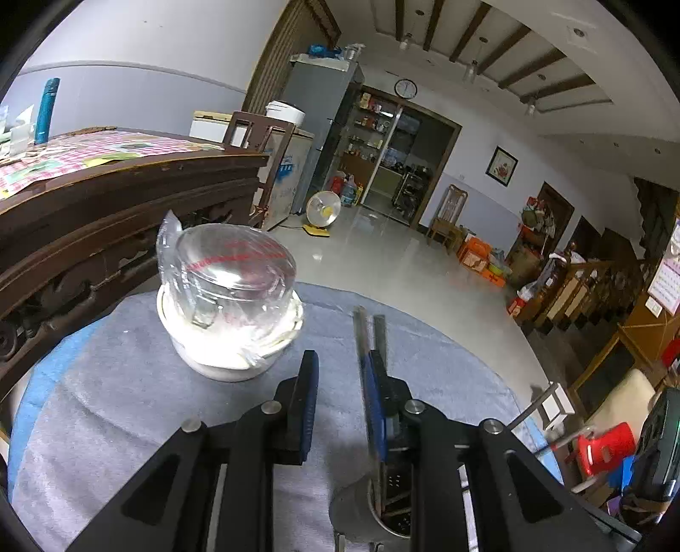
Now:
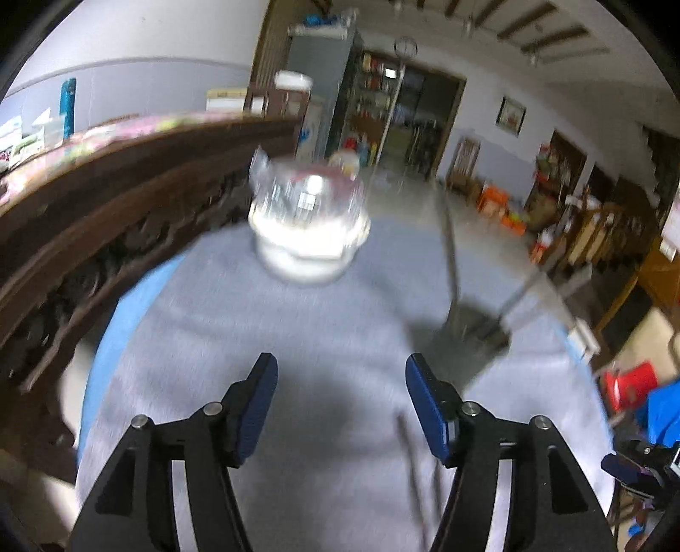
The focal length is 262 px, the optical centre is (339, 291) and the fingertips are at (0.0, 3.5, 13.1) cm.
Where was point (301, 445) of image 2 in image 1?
out of view
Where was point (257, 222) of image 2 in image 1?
[164, 307]
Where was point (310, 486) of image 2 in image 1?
out of view
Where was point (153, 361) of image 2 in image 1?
[57, 446]
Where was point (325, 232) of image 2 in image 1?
[231, 340]
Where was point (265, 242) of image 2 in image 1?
[169, 333]
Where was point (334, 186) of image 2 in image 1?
[245, 284]
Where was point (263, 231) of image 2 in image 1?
[166, 321]
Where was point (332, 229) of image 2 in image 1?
[238, 337]
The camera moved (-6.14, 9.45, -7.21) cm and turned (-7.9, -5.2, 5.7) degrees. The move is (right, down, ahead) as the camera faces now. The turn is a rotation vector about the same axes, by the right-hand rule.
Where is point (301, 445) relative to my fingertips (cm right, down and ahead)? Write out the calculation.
Same point in image 1: out of view, so can't triangulate
Depth: about 20.8 cm
Right of the camera: about -3.5 cm
Down from the camera: about 14.1 cm
Offset = (right, down, depth) - fingertips = (-3.5, 14.1, 20.8) - (0.0, 3.5, 13.1) = (-3.5, 10.6, 7.7) cm
Is that point where the fingertips would close? no
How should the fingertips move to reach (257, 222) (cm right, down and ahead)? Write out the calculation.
Same point in image 1: (164, 307)
Lens distortion: too large to triangulate
Depth: about 33.0 cm
Right of the camera: about -11.0 cm
Down from the camera: about -9.3 cm
Offset = (right, down, depth) - fingertips = (-11.0, -9.3, 33.0) - (0.0, 3.5, 13.1) = (-11.0, -12.8, 19.9) cm
Is that point where the fingertips would close? no
